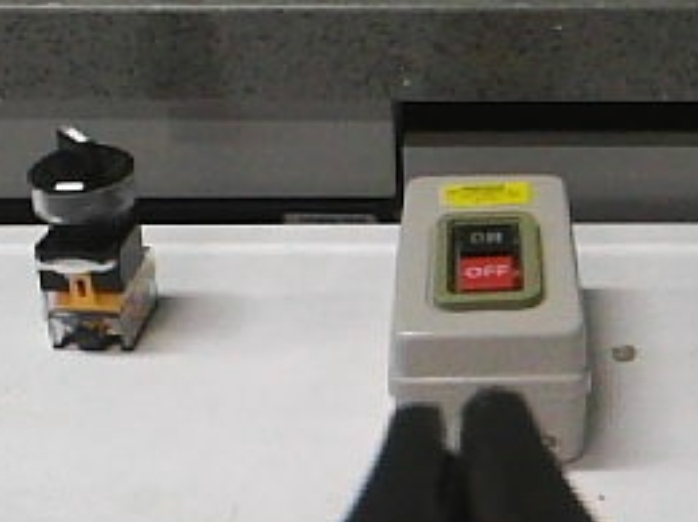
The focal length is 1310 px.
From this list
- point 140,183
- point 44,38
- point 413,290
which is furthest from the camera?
point 140,183

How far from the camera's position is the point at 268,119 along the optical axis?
1.732ft

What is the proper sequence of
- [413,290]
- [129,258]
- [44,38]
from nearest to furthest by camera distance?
[413,290] → [129,258] → [44,38]

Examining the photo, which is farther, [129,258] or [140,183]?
[140,183]

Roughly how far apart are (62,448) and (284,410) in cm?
6.9

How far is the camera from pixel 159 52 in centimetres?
50.2

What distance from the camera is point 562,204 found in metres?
0.439

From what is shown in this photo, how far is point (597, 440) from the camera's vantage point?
0.411 metres

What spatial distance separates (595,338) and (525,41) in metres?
0.114

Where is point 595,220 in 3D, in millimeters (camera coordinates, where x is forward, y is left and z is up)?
(537, -101, 16)

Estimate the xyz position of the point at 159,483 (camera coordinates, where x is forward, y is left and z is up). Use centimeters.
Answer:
(40.8, 5.6, -6.6)

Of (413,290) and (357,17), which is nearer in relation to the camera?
(413,290)

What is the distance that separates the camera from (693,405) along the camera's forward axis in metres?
0.422

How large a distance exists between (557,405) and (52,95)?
0.241 metres

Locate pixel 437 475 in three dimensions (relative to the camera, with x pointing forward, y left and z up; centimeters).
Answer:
(9.8, -0.7, -1.6)

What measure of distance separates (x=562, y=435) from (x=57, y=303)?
0.589 ft

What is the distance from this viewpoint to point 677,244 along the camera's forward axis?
0.509 m

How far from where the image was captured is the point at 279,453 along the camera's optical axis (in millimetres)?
416

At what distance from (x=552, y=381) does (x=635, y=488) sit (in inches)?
1.63

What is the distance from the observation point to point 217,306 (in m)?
0.491

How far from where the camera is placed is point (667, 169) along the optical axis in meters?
0.520

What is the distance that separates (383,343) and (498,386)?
0.279 ft
